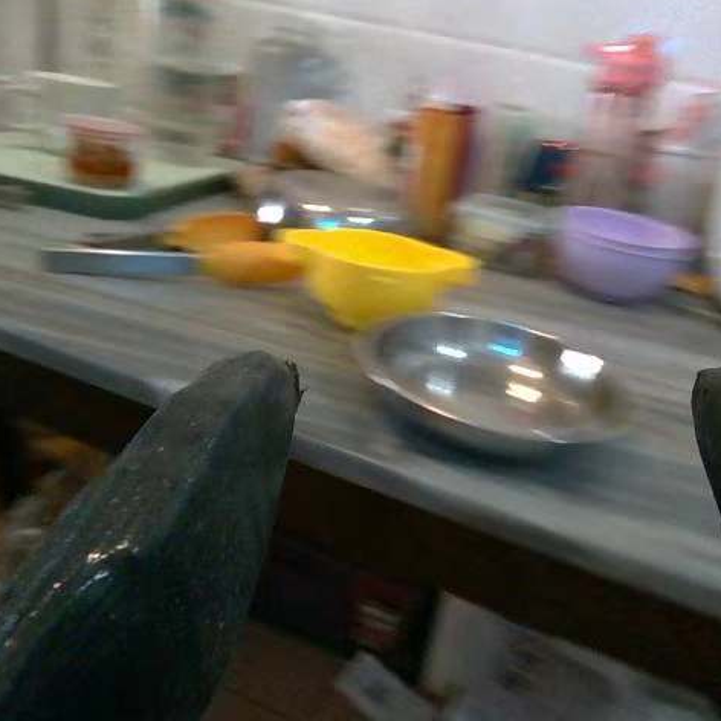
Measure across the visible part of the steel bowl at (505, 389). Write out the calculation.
Real span ≈ 14.9 cm
Edges: (359, 360), (628, 414)
Apparent span = √((628 - 359)² + (414 - 360)²) = 274 px
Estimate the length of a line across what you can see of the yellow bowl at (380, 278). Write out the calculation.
Real span ≈ 11.3 cm
Edges: (307, 278), (474, 278)
Apparent span = 474 - 307 = 167 px
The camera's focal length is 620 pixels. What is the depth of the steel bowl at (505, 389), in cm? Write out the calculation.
Depth = focal length × real span / apparent span = 620 × 14.9 / 274 = 33.7 cm
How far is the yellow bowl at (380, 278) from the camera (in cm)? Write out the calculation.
Depth = focal length × real span / apparent span = 620 × 11.3 / 167 = 42.0 cm
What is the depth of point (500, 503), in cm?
29.8
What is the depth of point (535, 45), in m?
0.84
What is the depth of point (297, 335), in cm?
41.8
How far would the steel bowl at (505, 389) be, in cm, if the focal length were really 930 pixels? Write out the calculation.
Depth = focal length × real span / apparent span = 930 × 14.9 / 274 = 50.6 cm
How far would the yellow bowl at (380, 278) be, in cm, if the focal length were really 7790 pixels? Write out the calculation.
Depth = focal length × real span / apparent span = 7790 × 11.3 / 167 = 527.1 cm
